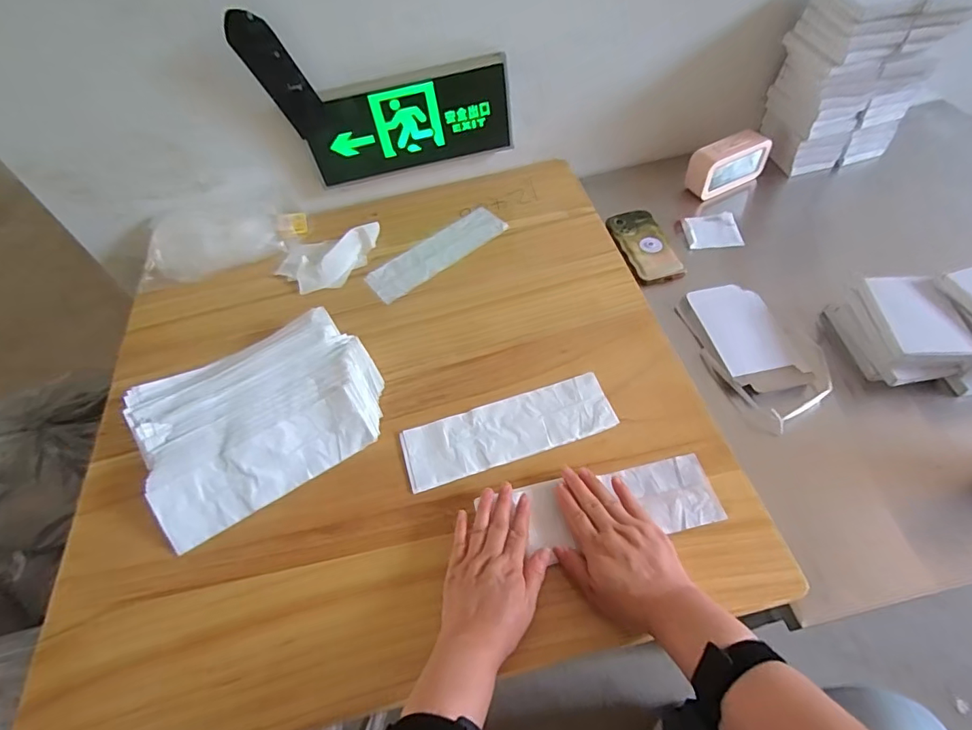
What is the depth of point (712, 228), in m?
0.81
